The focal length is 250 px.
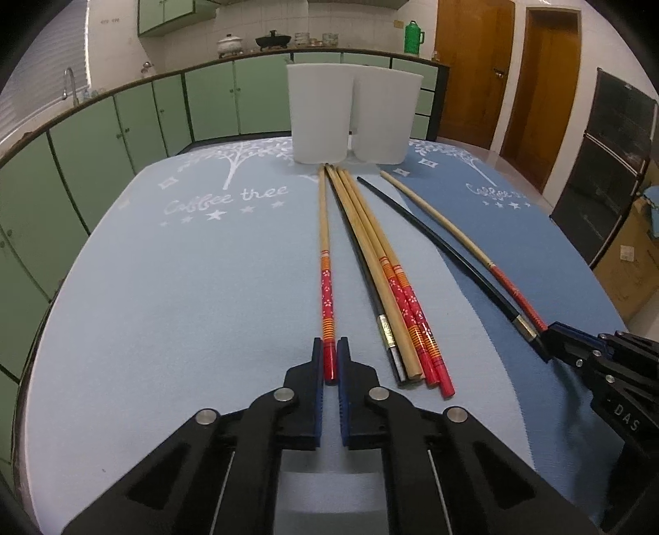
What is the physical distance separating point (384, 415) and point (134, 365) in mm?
140

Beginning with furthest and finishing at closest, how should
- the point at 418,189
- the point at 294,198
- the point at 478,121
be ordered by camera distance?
1. the point at 478,121
2. the point at 418,189
3. the point at 294,198

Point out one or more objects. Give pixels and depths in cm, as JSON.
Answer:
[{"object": "light blue mat", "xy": [173, 296], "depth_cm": 14.6}]

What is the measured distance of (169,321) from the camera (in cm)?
13.4

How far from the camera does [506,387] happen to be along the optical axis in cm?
11.0

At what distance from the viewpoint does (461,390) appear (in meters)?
0.11

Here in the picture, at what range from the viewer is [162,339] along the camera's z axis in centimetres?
12.5

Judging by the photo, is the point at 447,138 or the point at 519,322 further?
the point at 447,138

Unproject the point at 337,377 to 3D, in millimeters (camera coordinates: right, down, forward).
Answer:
(4, 47, 115)

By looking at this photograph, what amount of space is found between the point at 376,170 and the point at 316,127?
8.5cm

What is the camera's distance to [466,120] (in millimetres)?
2013

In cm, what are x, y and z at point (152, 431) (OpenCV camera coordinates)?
(-9.2, 7.9, 8.9)

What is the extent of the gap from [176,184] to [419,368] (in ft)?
1.03

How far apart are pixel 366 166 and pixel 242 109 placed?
2.01 m

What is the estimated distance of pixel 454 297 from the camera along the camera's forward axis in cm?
15.3

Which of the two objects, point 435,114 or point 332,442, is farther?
point 435,114

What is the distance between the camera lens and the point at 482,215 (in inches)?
8.86

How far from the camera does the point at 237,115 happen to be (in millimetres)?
1678
